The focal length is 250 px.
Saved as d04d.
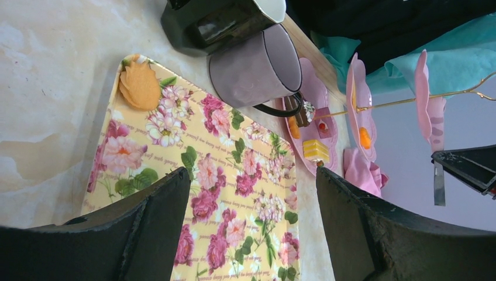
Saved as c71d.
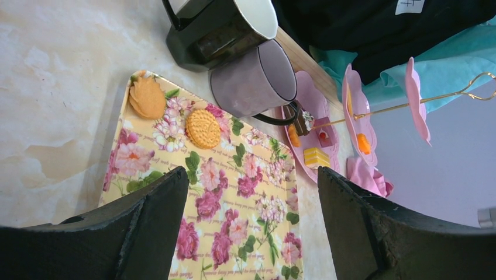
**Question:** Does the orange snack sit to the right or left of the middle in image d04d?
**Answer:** right

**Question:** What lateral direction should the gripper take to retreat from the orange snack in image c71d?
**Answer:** left

